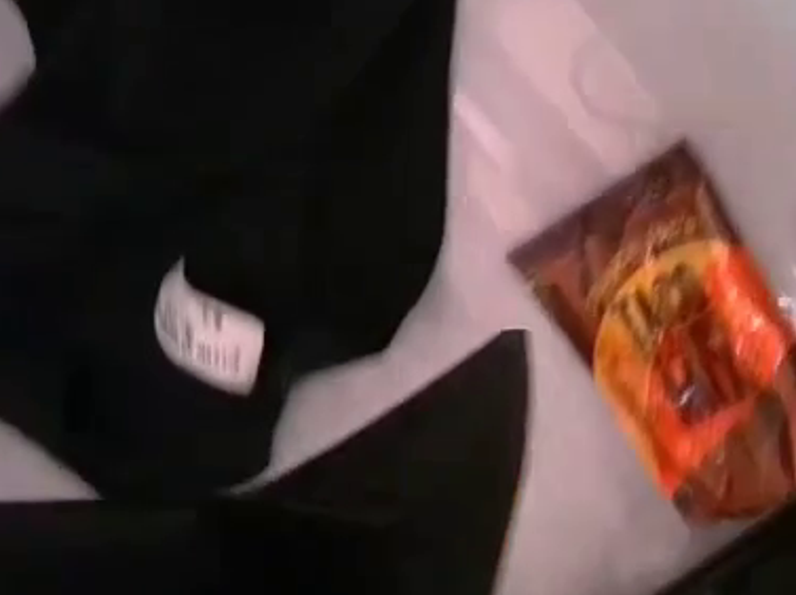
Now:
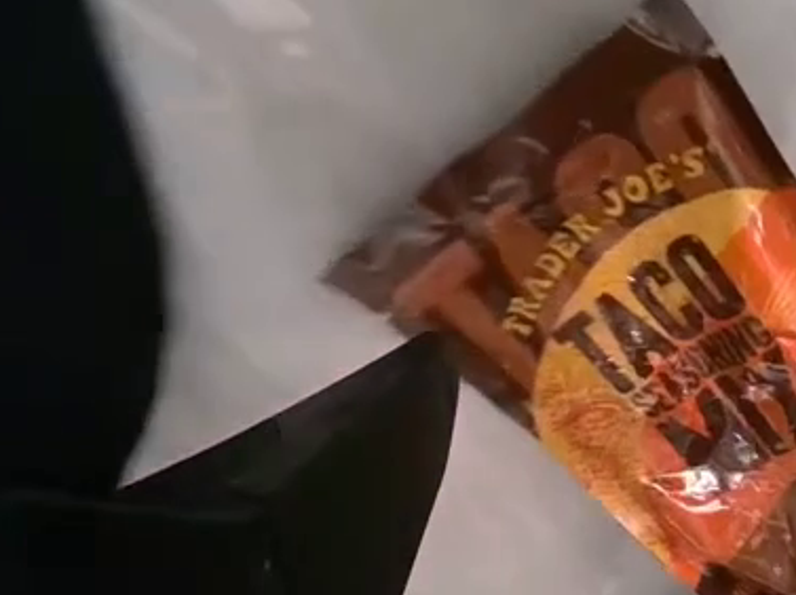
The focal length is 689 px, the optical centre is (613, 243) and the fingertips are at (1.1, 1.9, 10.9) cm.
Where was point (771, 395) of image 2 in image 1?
[723, 368]
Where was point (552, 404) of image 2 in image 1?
[603, 353]
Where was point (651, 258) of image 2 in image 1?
[665, 272]
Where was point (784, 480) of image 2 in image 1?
[727, 424]
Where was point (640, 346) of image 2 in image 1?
[653, 323]
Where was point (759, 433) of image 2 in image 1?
[715, 390]
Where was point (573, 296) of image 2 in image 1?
[622, 287]
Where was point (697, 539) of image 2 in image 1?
[674, 455]
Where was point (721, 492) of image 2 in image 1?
[691, 425]
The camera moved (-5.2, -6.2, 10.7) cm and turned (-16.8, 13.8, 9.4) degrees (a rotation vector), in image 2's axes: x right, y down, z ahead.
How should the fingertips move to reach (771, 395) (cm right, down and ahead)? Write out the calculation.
Same point in image 1: (723, 368)
Lens distortion: small
Without the rotation = (723, 368) rotated by (16.8, -13.8, -9.4) degrees = (557, 158)
Shift in y = 158 - 395 = -237 px
Pixels from centre = 158 - 243 = -85 px
Depth = (focal length * move down - pixels from centre * move ahead) / shift = (689 * (-6.2) - (-85) * 10.7) / (-237) = (-4271.8 - (-909.5)) / (-237) = -3362.3 / (-237) = 14.2 cm
Right of the camera = (x - centre x) * depth / focal length = (771 - 613) * 14.2 / 689 = 3.3 cm
Down from the camera = (y - centre y) * depth / focal length = (395 - 243) * 14.2 / 689 = 3.1 cm
From the fingertips = (right, down, depth) - fingertips = (3.3, 3.1, 14.2) - (1.1, 1.9, 10.9) = (2.2, 1.2, 3.3) cm
Would closing now pinch that exact spot? no
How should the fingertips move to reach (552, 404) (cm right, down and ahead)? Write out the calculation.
Same point in image 1: (603, 353)
Lens distortion: small
Without the rotation = (603, 353) rotated by (16.8, -13.8, -9.4) degrees = (435, 164)
Shift in y = 164 - 404 = -240 px
Pixels from centre = 164 - 243 = -79 px
Depth = (focal length * move down - pixels from centre * move ahead) / shift = (689 * (-6.2) - (-79) * 10.7) / (-240) = (-4271.8 - (-845.3)) / (-240) = -3426.5 / (-240) = 14.3 cm
Right of the camera = (x - centre x) * depth / focal length = (552 - 613) * 14.3 / 689 = -1.3 cm
Down from the camera = (y - centre y) * depth / focal length = (404 - 243) * 14.3 / 689 = 3.3 cm
From the fingertips = (right, down, depth) - fingertips = (-1.3, 3.3, 14.3) - (1.1, 1.9, 10.9) = (-2.4, 1.4, 3.4) cm
Would closing now pinch that exact spot? no
